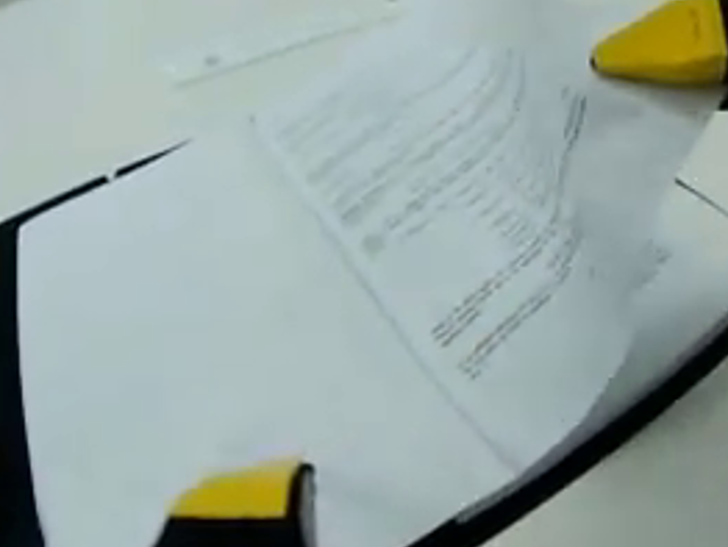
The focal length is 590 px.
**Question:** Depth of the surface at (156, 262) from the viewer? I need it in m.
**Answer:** I'd estimate 0.311 m.

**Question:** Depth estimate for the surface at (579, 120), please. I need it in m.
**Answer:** Looks like 0.192 m.

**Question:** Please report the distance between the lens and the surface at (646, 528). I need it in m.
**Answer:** It's roughly 0.184 m from the lens.

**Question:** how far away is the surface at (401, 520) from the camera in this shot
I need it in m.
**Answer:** 0.197 m or so.

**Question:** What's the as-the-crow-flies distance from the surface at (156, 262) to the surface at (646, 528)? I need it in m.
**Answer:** I get 0.267 m.

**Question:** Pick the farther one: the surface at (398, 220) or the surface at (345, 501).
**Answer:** The surface at (398, 220) is the farther one.

